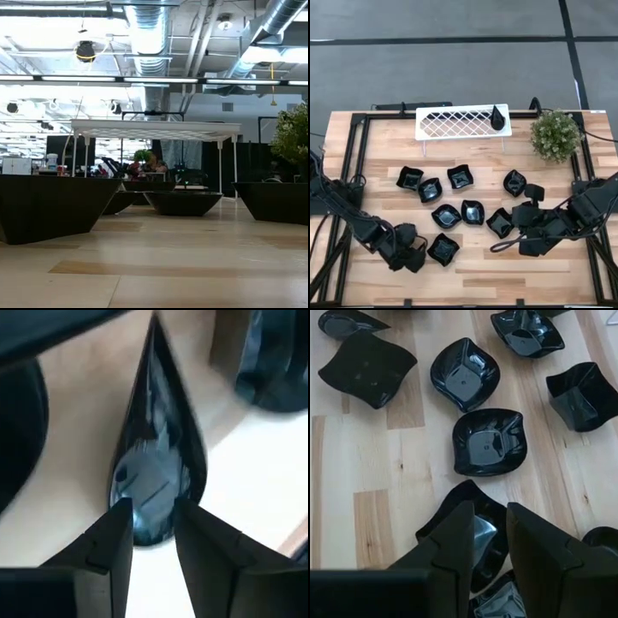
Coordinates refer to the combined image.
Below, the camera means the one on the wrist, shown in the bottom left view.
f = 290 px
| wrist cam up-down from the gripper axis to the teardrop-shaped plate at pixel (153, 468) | Up by 0.012 metres. |
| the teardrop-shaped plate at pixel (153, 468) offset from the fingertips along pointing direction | 0.014 metres. |
